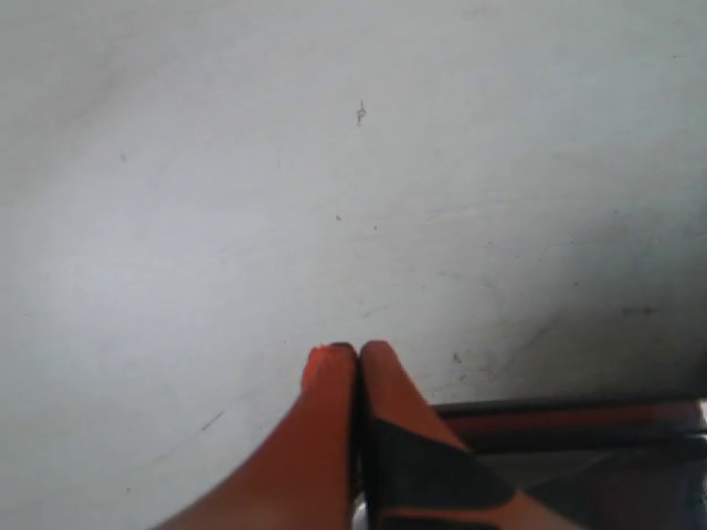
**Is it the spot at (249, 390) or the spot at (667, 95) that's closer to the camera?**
The spot at (667, 95)

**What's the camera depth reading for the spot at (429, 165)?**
Approximately 7.6 inches

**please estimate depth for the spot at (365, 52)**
Approximately 7.5 inches

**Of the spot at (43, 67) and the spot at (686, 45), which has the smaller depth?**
The spot at (686, 45)

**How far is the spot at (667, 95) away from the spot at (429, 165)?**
Approximately 3.1 inches

